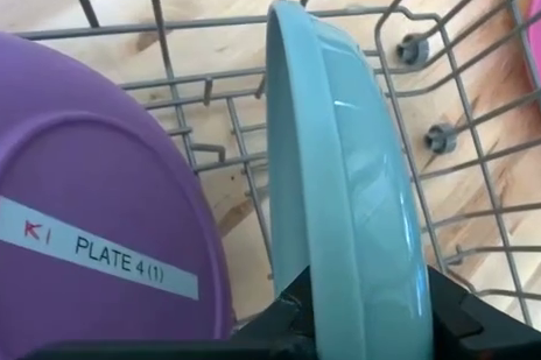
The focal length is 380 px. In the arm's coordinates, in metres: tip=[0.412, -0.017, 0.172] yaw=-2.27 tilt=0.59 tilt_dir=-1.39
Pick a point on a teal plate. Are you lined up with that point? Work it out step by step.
Teal plate: pixel (346, 206)
Where the gripper would land: (245, 247)
Offset right in the image ≈ -0.024 m (measured parallel to the ground, though from here the point appears right of the landing spot)
Offset up in the image ≈ 0.013 m
Image right, in the arm's axes = (cos(yaw), sin(yaw)) = (cos(-2.27), sin(-2.27)) = (-0.644, -0.765)
Image up, in the arm's axes = (-sin(yaw), cos(yaw)) = (0.765, -0.644)
Move = offset right * image right + offset up * image up = -0.024 * (-0.644, -0.765) + 0.013 * (0.765, -0.644) = (0.025, 0.010) m
Target = tip + move = (0.412, -0.017) + (0.025, 0.010) = (0.437, -0.007) m
Length of the move = sqrt(0.025^2 + 0.010^2) = 0.027 m
Lined up (within 0.02 m)? 0.027 >= 0.02, so no
